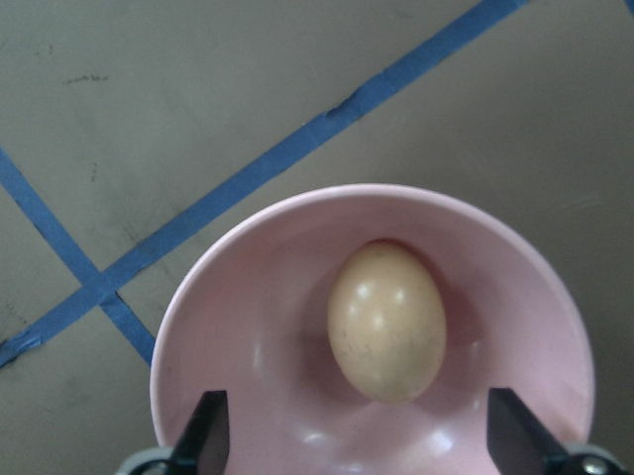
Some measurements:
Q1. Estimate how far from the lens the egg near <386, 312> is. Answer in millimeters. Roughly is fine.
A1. 156 mm, roughly.

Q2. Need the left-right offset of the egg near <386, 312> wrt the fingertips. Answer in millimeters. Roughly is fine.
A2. Approximately 10 mm right.

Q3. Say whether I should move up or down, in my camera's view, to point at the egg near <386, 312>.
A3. Move up in the image.

